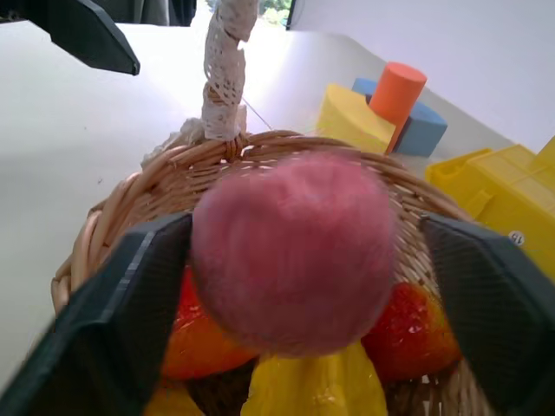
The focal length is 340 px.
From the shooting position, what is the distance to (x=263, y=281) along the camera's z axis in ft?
0.272

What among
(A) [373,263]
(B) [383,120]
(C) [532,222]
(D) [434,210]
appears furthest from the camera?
(B) [383,120]

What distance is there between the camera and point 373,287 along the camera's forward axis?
0.088 m

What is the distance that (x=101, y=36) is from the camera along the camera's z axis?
0.522 feet

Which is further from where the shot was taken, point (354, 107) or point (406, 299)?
point (354, 107)

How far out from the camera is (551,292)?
0.197 ft

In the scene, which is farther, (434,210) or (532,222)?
(532,222)

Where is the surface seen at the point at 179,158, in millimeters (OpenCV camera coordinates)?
(-46, -24, 169)

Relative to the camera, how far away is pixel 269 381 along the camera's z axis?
0.468 feet

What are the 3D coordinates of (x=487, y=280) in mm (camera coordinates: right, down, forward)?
(44, 15, 70)

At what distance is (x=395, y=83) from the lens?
0.371 m

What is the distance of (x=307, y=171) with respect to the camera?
9.9 cm

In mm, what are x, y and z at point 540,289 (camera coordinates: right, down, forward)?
(48, 15, 61)

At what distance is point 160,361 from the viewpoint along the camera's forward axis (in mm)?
75

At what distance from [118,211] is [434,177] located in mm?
293

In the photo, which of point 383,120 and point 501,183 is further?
point 383,120

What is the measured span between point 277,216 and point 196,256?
0.025 meters

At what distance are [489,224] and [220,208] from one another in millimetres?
291

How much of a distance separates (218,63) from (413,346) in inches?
6.67

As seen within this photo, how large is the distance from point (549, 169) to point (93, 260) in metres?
0.384

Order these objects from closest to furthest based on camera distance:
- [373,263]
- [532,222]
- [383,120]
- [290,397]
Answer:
1. [373,263]
2. [290,397]
3. [532,222]
4. [383,120]

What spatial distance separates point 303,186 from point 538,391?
0.211 feet

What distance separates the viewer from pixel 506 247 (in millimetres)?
71
